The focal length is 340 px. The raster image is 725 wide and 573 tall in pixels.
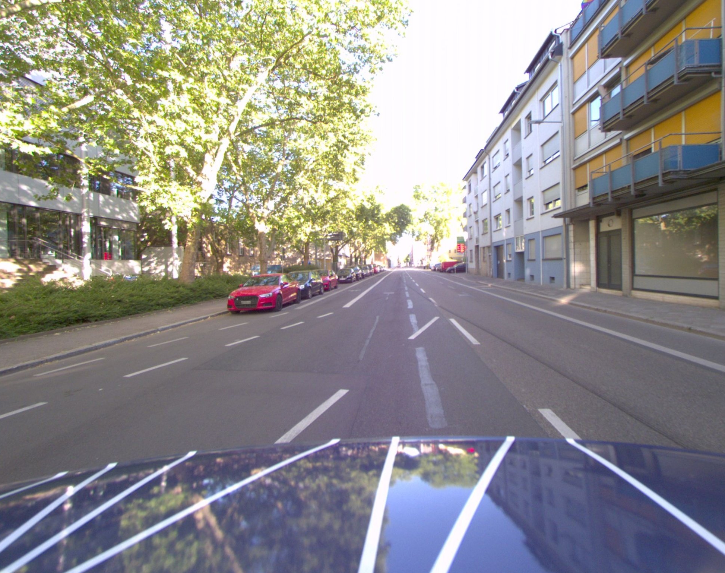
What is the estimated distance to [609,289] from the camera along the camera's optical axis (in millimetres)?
13290

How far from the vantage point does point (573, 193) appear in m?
15.7

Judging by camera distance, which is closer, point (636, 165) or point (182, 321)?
point (636, 165)

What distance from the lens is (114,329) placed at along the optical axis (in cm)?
1065

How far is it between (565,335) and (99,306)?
43.3 ft

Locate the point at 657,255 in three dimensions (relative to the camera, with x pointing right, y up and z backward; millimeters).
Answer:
(11167, 1144, -11590)

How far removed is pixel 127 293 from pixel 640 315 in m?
16.5

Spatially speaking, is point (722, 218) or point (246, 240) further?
point (246, 240)

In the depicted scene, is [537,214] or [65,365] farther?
[537,214]

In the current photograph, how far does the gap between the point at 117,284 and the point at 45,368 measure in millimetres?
6910

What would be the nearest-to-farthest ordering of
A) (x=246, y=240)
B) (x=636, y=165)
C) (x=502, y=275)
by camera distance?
(x=636, y=165)
(x=502, y=275)
(x=246, y=240)

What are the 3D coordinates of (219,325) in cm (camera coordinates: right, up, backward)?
(-444, -119, -1146)

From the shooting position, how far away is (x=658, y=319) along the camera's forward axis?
27.7 feet

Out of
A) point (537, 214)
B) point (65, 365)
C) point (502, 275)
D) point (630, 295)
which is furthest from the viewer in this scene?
point (502, 275)

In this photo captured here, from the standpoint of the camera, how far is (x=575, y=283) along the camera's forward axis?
15821mm

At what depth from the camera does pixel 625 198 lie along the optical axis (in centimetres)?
1013

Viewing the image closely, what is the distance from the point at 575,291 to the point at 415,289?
29.4 ft

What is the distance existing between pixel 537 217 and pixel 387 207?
101 ft

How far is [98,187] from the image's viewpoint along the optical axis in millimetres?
26174

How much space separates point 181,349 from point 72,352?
84.8 inches

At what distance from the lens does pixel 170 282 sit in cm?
1557

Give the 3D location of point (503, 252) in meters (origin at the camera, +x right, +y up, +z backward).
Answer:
(12.70, 3.01, -28.70)

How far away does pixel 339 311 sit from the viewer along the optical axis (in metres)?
12.8
